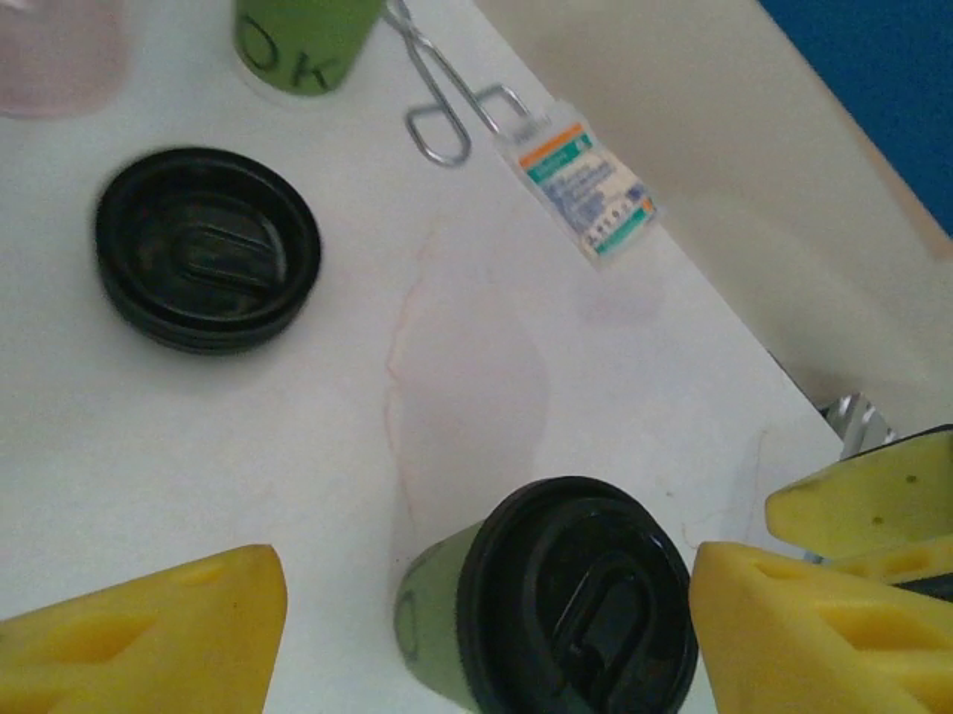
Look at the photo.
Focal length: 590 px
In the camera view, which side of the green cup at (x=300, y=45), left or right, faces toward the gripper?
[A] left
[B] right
B
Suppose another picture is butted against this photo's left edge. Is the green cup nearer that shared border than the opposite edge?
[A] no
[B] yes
B
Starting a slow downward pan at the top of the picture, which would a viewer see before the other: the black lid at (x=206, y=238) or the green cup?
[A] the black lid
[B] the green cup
B
